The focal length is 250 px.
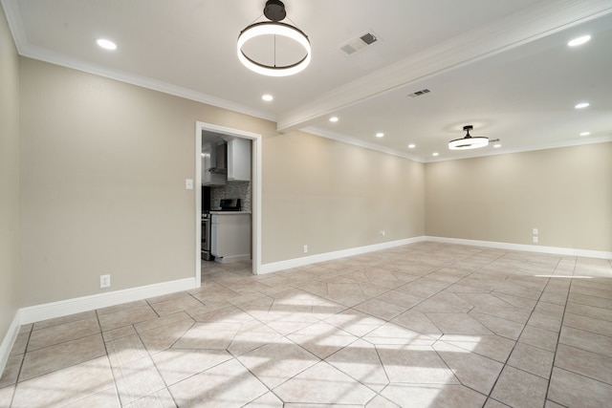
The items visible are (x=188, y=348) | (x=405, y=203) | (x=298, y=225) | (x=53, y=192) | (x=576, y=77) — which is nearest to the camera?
(x=188, y=348)

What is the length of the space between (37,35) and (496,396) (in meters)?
4.47

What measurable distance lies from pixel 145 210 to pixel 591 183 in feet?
28.0

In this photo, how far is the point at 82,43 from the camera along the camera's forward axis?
238cm

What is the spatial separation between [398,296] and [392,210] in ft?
13.4

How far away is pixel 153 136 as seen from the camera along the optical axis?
3.11 m

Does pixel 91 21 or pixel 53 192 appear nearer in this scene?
pixel 91 21

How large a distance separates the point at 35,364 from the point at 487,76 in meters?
4.93

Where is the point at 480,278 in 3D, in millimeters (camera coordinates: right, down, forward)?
(2755, 1177, 4012)

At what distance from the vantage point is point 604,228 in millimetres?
5418

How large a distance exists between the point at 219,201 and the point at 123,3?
4.77m

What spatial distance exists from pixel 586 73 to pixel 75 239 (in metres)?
5.83

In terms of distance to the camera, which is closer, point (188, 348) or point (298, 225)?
point (188, 348)

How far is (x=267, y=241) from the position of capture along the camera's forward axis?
14.0ft

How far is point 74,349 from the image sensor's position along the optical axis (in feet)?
6.50

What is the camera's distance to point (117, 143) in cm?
287

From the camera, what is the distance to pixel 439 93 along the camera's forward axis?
3.38 m

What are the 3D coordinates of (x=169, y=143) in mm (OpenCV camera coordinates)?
(-1734, -767, 3234)

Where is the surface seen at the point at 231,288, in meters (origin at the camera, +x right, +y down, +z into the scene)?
(-1.01, 1.15, 3.46)

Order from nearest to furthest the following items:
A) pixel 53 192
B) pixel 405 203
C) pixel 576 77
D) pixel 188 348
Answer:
1. pixel 188 348
2. pixel 53 192
3. pixel 576 77
4. pixel 405 203

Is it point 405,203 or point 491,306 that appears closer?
point 491,306

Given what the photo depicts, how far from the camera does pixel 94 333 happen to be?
2215mm

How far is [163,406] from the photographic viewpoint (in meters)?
1.42
